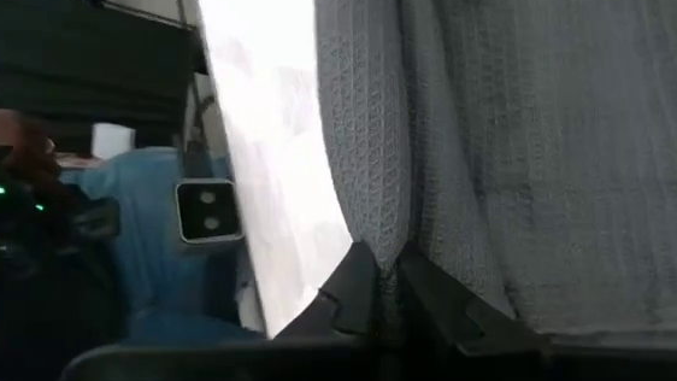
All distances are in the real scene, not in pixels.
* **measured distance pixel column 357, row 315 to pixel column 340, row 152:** 51 mm
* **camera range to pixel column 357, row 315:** 66 mm
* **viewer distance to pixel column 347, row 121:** 107 mm
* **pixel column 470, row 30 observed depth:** 124 mm
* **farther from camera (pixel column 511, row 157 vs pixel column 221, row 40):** pixel column 221, row 40
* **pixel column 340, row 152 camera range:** 106 mm
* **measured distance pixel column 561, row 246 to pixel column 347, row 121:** 76 mm
